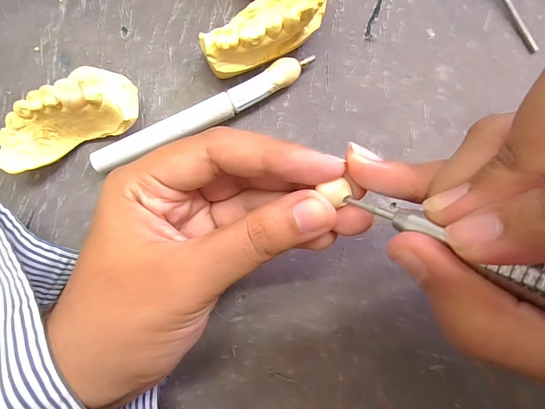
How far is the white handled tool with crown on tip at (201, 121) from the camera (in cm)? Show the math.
Edge pixels: (93, 169), (314, 58)
True size ≈ 11.8 cm
Size in pixels = √((314 - 93)² + (169 - 58)²) = 247 px
Focal length ≈ 330 px
Depth = focal length · true size / size in pixels = 330 · 11.8 / 247 = 15.8 cm
